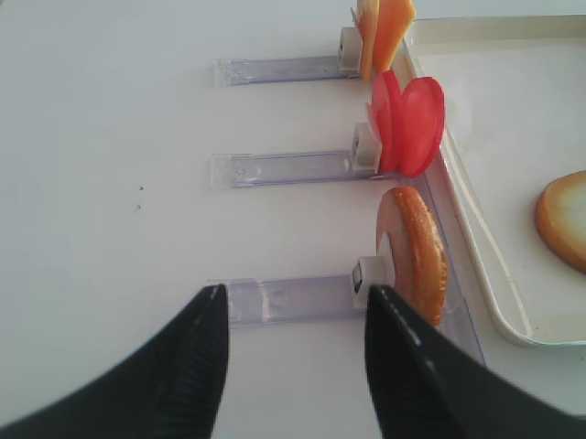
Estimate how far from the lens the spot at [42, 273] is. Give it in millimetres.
375
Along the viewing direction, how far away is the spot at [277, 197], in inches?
16.0
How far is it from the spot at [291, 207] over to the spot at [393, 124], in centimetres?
11.3
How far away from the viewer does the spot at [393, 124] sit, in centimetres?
35.4
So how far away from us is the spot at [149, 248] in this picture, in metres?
0.380
